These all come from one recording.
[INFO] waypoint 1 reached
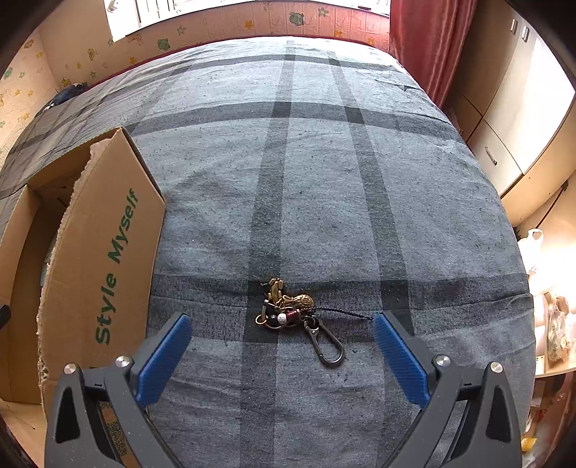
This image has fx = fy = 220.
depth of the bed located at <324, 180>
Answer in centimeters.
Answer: 23.2 centimetres.
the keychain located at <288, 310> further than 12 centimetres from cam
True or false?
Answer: True.
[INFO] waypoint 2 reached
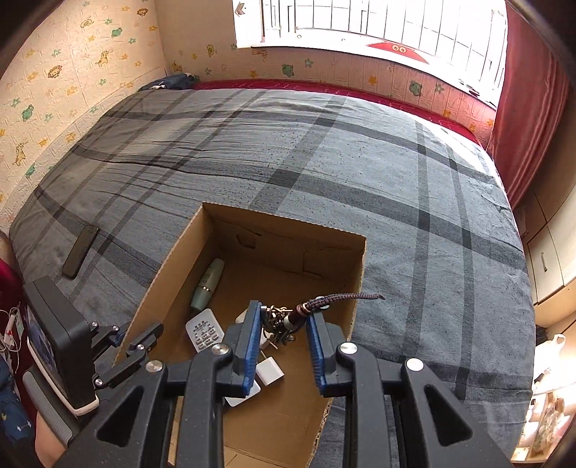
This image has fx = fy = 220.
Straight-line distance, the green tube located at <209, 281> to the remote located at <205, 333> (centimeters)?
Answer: 8.0 centimetres.
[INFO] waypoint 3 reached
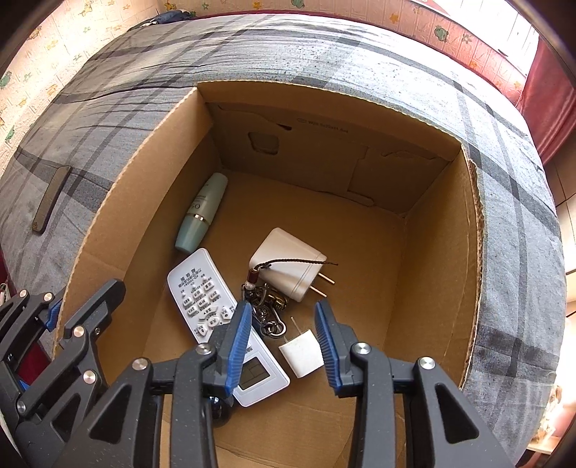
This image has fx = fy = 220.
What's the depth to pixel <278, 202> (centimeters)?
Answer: 21.8 centimetres.
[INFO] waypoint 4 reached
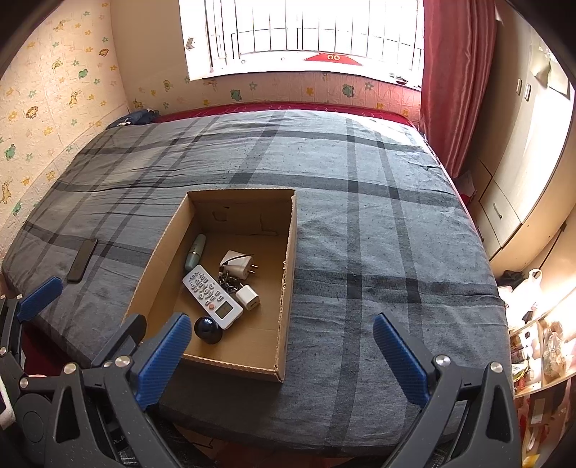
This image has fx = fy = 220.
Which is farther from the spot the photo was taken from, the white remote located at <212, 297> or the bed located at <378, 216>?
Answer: The bed.
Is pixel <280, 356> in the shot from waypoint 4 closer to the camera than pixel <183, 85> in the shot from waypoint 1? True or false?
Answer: True.
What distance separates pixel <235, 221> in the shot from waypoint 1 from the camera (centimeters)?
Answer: 21.0 centimetres.
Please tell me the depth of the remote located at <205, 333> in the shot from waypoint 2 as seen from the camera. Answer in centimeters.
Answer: 26.7 centimetres.
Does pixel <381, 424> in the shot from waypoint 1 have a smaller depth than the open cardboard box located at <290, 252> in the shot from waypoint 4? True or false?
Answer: True.
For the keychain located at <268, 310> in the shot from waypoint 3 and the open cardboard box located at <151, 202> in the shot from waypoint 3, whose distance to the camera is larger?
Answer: The keychain.
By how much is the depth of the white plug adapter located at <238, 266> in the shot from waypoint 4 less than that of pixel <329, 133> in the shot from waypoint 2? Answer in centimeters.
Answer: 17.3 centimetres.
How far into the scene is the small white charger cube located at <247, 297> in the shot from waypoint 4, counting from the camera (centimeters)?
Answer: 34.7 centimetres.
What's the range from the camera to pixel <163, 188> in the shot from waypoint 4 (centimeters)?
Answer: 61.5 centimetres.
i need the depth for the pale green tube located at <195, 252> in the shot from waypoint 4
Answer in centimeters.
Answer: 41.7 centimetres.
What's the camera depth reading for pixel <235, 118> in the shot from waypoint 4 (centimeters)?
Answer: 86.9 centimetres.
